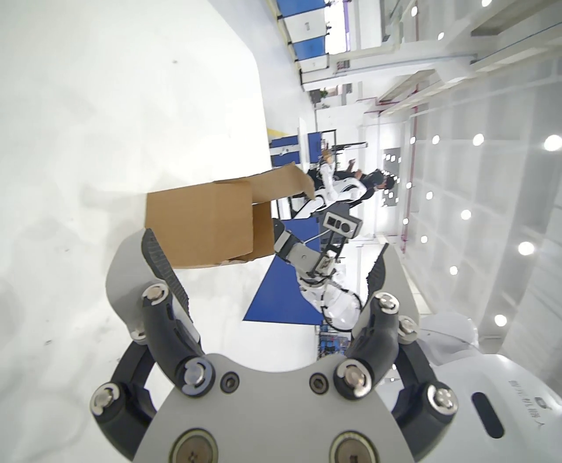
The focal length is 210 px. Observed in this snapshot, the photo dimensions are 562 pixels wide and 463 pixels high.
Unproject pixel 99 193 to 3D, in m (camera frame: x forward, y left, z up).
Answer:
(0.171, 0.148, 0.037)

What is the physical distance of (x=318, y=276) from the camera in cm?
37.4

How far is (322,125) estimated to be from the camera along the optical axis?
6.605 meters

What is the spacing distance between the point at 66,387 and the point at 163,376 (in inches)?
4.28

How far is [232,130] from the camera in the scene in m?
0.431

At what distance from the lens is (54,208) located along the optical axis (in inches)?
5.47

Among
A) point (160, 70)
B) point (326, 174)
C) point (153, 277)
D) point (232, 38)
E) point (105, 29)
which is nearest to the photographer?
point (153, 277)

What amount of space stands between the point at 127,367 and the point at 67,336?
124mm

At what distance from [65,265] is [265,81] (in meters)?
3.786

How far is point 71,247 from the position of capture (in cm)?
14.9

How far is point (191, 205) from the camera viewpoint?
0.671ft

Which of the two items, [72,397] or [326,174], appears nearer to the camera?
[72,397]

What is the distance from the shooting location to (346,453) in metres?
0.046

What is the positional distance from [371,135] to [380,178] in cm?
508.3

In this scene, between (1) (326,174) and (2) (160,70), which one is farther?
(1) (326,174)

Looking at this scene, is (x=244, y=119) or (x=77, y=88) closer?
(x=77, y=88)

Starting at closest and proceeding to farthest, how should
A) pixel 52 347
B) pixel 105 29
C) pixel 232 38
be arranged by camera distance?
pixel 52 347 < pixel 105 29 < pixel 232 38

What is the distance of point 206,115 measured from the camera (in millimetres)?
338

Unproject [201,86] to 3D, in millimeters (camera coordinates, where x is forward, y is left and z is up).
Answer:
(324, 116, 241)

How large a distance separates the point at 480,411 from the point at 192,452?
45.8cm

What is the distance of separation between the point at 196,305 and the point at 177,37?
1.221ft

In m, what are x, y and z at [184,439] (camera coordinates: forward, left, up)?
(0.048, 0.022, -0.049)

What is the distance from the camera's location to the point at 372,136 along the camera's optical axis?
6385 millimetres
